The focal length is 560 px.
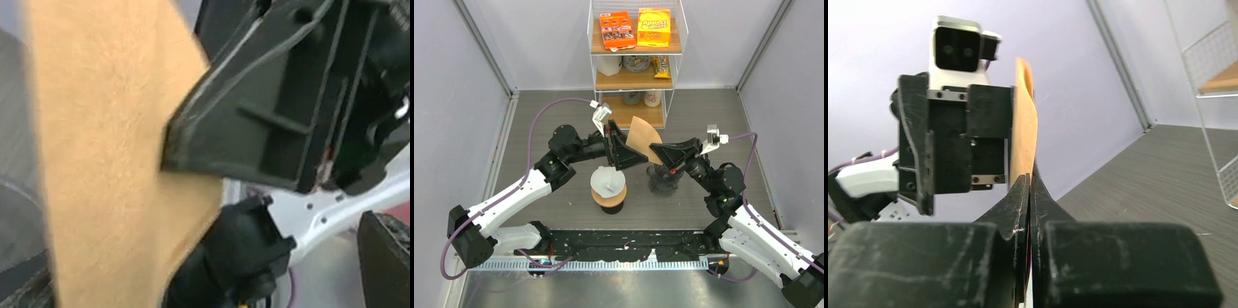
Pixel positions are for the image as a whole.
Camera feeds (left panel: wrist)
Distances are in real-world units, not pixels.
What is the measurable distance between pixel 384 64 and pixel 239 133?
0.468 feet

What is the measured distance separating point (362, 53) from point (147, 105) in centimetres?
13.2

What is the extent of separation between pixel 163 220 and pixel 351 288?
0.661 meters

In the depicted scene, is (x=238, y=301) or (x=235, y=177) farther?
(x=238, y=301)

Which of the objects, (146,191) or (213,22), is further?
(213,22)

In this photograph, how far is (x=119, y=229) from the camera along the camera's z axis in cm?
13.4

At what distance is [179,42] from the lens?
14.7 cm

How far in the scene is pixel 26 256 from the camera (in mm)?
360

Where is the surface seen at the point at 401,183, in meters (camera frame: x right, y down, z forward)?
(0.185, 0.027, 0.509)

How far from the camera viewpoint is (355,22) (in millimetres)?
231

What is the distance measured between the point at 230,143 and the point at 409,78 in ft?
0.542

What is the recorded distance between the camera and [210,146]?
0.537ft

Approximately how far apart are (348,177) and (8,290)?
0.286m

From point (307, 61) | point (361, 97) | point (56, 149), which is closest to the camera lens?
point (56, 149)

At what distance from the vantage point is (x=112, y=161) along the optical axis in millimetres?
116

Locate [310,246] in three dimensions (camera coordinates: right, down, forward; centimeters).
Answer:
(9.8, 8.6, 50.8)

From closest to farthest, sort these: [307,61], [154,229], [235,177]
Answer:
1. [154,229]
2. [235,177]
3. [307,61]

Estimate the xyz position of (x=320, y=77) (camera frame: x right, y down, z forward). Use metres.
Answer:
(0.045, -0.030, 0.214)

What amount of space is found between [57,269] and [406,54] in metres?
0.243

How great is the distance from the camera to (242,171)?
189 mm

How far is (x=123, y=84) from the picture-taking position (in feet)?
0.374

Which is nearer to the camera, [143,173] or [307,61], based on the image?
[143,173]

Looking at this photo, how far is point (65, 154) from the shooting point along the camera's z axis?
0.101 meters
